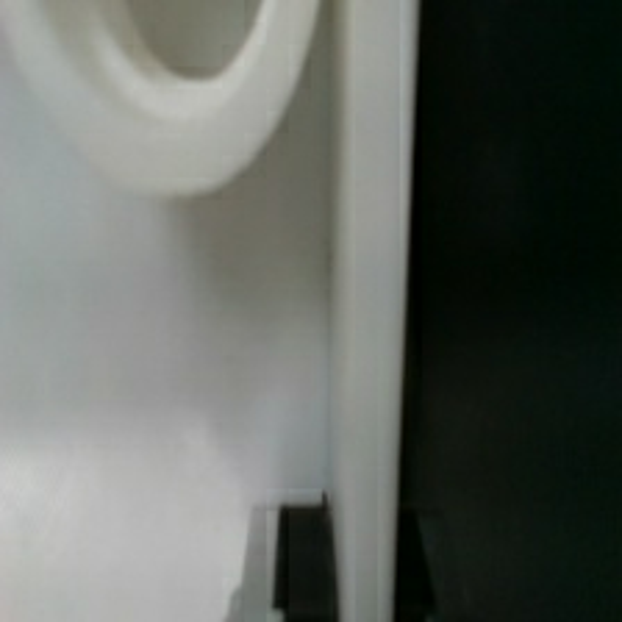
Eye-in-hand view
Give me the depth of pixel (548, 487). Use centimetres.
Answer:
Its depth is about 9.5 centimetres.
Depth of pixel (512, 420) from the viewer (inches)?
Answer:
About 3.6 inches.
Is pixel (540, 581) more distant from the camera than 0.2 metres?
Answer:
No
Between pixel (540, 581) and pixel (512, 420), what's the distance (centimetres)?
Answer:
Around 2.5 centimetres.
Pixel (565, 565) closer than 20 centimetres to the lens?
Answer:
Yes
